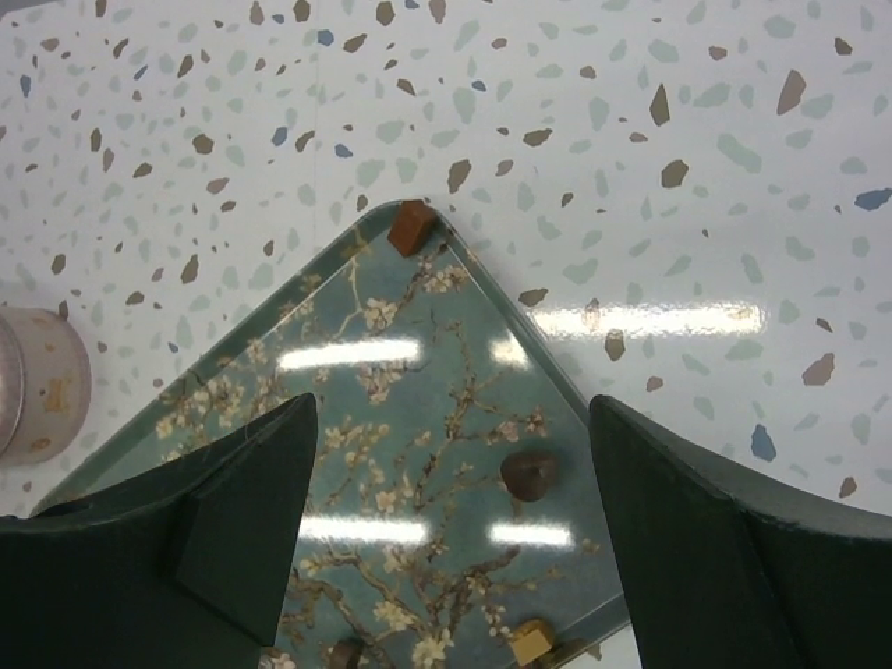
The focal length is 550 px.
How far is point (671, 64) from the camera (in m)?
0.344
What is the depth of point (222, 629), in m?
0.091
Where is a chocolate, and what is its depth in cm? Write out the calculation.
Pixel: (528, 475)
Endpoints: (526, 449), (542, 497)
Apparent size = sqrt((542 - 526)^2 + (497 - 449)^2) = 51 px
Physical size: about 3.0 cm
Distance from the camera = focal length * physical size / apparent size = 550 * 3.0 / 51 = 32.4 cm
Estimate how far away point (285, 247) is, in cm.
41.3
